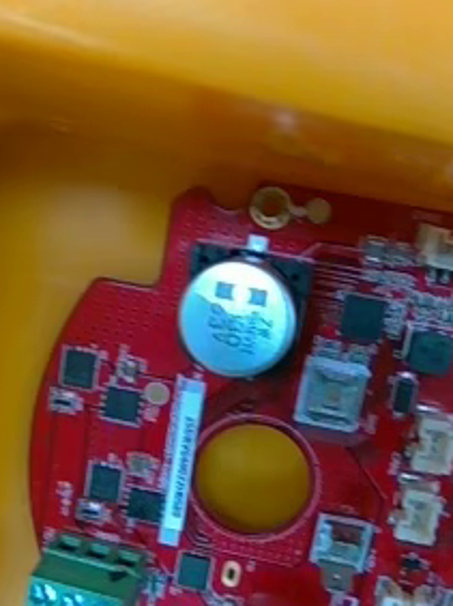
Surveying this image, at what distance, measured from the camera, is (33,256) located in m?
0.135

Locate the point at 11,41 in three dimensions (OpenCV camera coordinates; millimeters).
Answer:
(-17, -21, 70)

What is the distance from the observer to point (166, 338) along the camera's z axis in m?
0.134

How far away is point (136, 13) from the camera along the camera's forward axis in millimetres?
69

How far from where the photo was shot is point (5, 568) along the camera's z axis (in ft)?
0.465

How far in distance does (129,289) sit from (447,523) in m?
0.062

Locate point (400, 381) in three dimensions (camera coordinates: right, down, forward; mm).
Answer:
(26, 12, 129)

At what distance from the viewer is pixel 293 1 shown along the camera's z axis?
0.069m

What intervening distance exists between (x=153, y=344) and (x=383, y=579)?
0.053m

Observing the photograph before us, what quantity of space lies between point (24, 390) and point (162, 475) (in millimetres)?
27

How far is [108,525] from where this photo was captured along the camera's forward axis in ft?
0.451

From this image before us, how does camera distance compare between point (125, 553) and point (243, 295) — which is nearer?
point (243, 295)

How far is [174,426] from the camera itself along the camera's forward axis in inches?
5.29

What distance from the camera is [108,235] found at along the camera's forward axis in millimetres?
134

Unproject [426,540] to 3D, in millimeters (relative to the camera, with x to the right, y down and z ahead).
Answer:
(30, 36, 124)

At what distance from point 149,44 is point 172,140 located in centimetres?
5.6

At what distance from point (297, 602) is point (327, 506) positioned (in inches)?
0.69

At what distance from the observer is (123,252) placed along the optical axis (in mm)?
135

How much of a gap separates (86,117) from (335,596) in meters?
0.083
